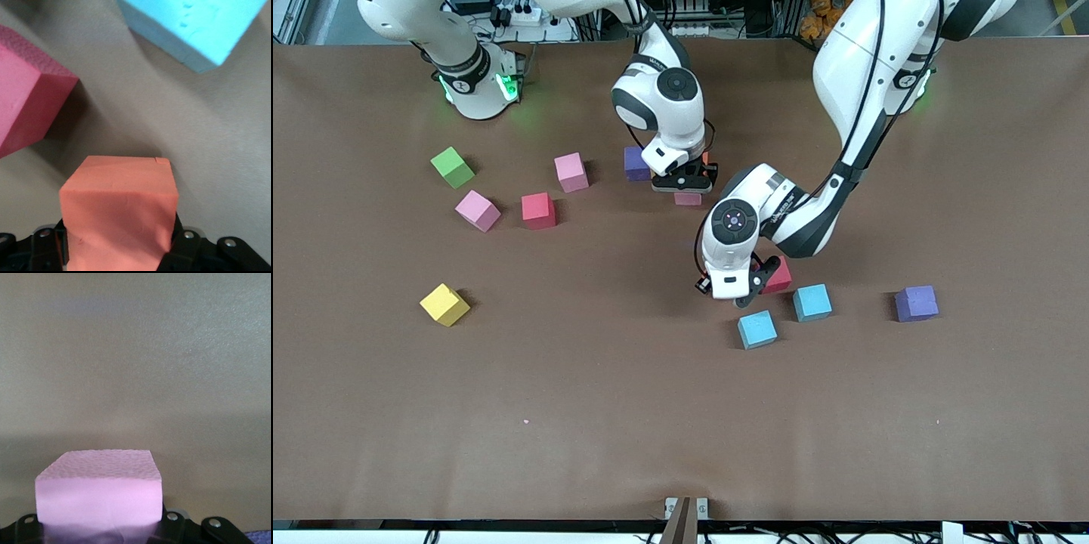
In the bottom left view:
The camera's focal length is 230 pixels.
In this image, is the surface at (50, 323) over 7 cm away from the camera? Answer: Yes.
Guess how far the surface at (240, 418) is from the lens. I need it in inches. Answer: 6.4 in.
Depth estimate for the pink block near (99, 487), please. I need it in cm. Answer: 10.1 cm.
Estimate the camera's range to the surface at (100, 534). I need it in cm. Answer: 10.4 cm.
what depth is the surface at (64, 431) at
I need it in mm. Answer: 162 mm.
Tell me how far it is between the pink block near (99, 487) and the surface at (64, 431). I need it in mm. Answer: 73 mm.
